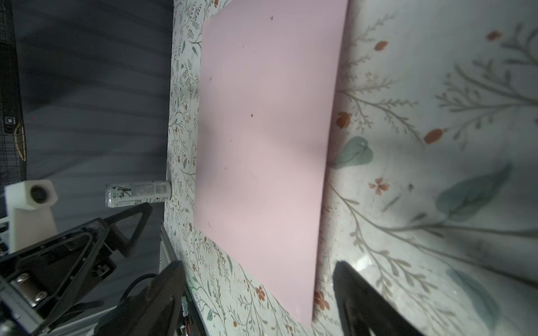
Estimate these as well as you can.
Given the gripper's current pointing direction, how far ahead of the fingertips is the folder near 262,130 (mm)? 118
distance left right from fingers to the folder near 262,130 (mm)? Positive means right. 5
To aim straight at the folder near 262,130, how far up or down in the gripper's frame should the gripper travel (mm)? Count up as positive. 31
